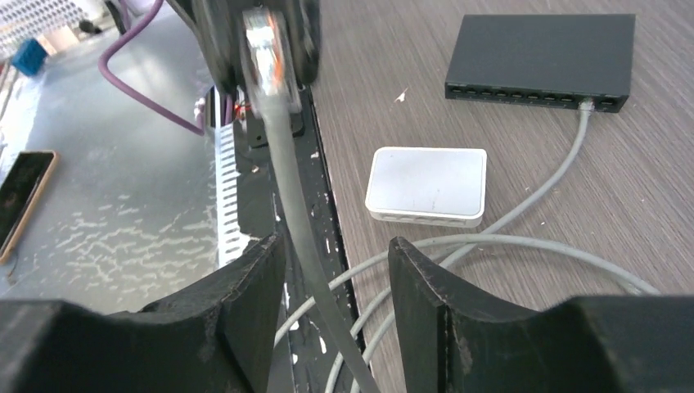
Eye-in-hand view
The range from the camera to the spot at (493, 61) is 35.3 centimetres.
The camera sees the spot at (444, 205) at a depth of 30.5 centimetres.
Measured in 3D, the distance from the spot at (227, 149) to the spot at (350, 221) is 19.0 centimetres.
